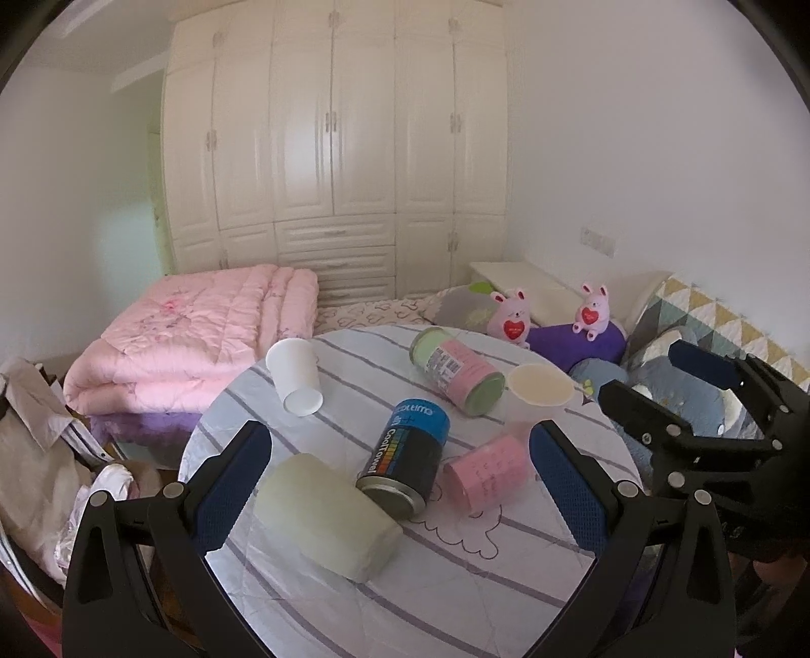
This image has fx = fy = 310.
(1) If the image were flipped only top to bottom, which side of the pink-green can at (458, 370) would the white cup at (296, 375) be on, left or right?
Solution: left
(2) Which direction, left or right in the image, do you nudge the white cup at (296, 375) to move it nearer the pink cup at (489, 474)?
Solution: right
(3) Someone says the pink cup at (489, 474) is nearer to the camera than the white cup at (296, 375). Are they right?
Solution: yes
(4) If this photo were turned upside down, which would then appear higher in it: the pink-green can at (458, 370) or the pink cup at (489, 474)?
Solution: the pink cup
(5) After turning the image 90 degrees counterclockwise, is the pale green cup at (324, 517) below or above the pink-green can at (458, 370)?
Solution: below
